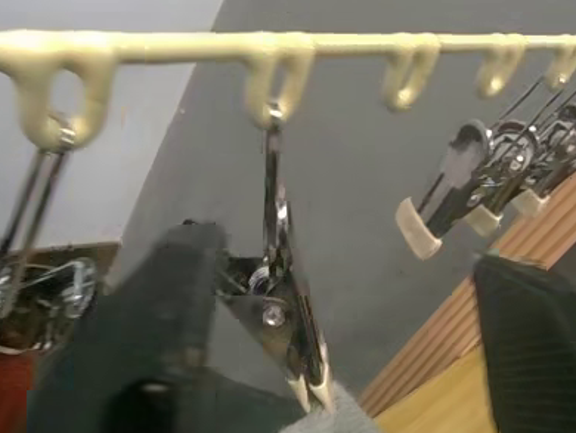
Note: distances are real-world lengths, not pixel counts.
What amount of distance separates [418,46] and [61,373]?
12.7cm

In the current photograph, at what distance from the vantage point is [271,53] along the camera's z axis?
131 mm

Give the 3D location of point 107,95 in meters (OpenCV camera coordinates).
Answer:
(-0.035, -0.024, 0.114)

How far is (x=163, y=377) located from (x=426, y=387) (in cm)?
36.0

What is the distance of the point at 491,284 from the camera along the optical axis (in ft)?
0.329

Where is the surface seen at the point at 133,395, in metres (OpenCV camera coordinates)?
(-0.018, 0.021, 0.069)

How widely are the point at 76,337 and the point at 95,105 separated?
56 millimetres

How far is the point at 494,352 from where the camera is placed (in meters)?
0.094

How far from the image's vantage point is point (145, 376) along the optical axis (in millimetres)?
68

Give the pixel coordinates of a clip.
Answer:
(285, 300)

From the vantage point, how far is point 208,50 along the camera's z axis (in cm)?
12.4

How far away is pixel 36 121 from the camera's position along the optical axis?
0.351 ft

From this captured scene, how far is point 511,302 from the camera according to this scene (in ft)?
0.300

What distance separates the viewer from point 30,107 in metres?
0.104
